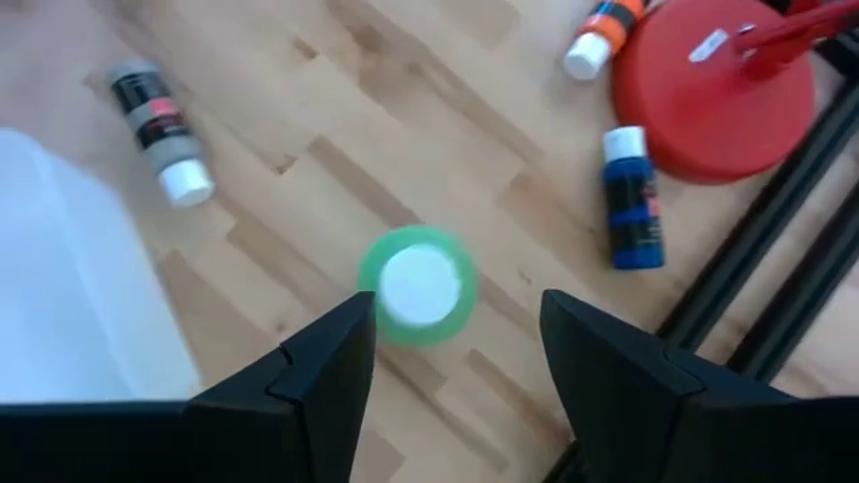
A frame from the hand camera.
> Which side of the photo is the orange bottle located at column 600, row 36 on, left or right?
right
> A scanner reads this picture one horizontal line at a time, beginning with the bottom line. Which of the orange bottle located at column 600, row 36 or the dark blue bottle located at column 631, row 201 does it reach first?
the dark blue bottle
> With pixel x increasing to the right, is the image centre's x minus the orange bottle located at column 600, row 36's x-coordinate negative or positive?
negative
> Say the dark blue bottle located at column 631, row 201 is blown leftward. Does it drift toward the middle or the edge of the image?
the middle
